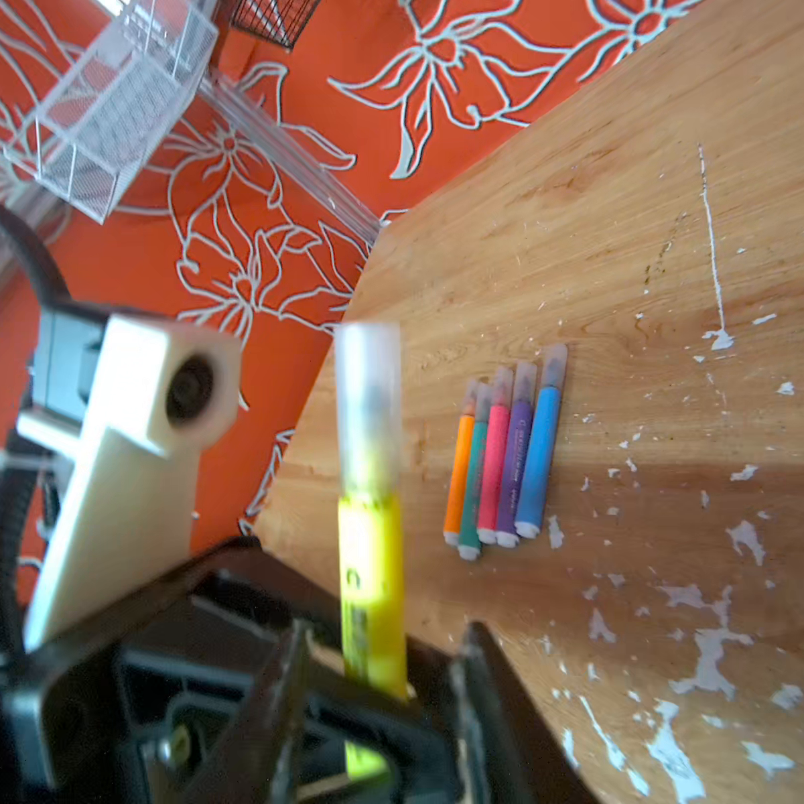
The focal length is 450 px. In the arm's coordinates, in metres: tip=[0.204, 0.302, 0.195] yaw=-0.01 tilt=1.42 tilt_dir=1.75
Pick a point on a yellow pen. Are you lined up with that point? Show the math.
Yellow pen: at (366, 584)
Where the gripper would land if lowered straight down: (744, 779)
Gap right in the image ≈ 0.000 m
Gap up in the image ≈ 0.011 m
Image right, in the arm's axes = (cos(yaw), sin(yaw)) = (cos(-0.01), sin(-0.01)) = (1.000, -0.010)
Image up, in the arm's axes = (-sin(yaw), cos(yaw)) = (0.010, 1.000)
Move = gap right × image right + gap up × image up = 0.000 × (1.000, -0.010) + 0.011 × (0.010, 1.000) = (0.000, 0.011) m
Goal = tip + move = (0.204, 0.302) + (0.000, 0.011) = (0.204, 0.313) m
Length of the move = √(0.000² + 0.011²) = 0.011 m
Lined up (within 0.02 m)? 0.011 < 0.02, so yes
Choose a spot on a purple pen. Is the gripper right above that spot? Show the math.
Purple pen: at (527, 372)
Where the gripper would land if lowered straight down: (744, 779)
Gap right in the image ≈ -0.017 m
Gap up in the image ≈ 0.235 m
Image right, in the arm's axes = (cos(yaw), sin(yaw)) = (cos(-0.01), sin(-0.01)) = (1.000, -0.010)
Image up, in the arm's axes = (-sin(yaw), cos(yaw)) = (0.010, 1.000)
Move = gap right × image right + gap up × image up = -0.017 × (1.000, -0.010) + 0.235 × (0.010, 1.000) = (-0.015, 0.235) m
Goal = tip + move = (0.204, 0.302) + (-0.015, 0.235) = (0.189, 0.537) m
Length of the move = √((-0.015)² + 0.235²) = 0.235 m
Lined up (within 0.02 m)? 0.235 ≥ 0.02, so no
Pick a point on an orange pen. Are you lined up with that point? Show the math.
Orange pen: at (469, 400)
Where the gripper would land if lowered straight down: (744, 779)
Gap right in the image ≈ -0.072 m
Gap up in the image ≈ 0.249 m
Image right, in the arm's axes = (cos(yaw), sin(yaw)) = (cos(-0.01), sin(-0.01)) = (1.000, -0.010)
Image up, in the arm's axes = (-sin(yaw), cos(yaw)) = (0.010, 1.000)
Move = gap right × image right + gap up × image up = -0.072 × (1.000, -0.010) + 0.249 × (0.010, 1.000) = (-0.070, 0.250) m
Goal = tip + move = (0.204, 0.302) + (-0.070, 0.250) = (0.134, 0.552) m
Length of the move = √((-0.070)² + 0.250²) = 0.260 m
Lined up (within 0.02 m)? 0.260 ≥ 0.02, so no
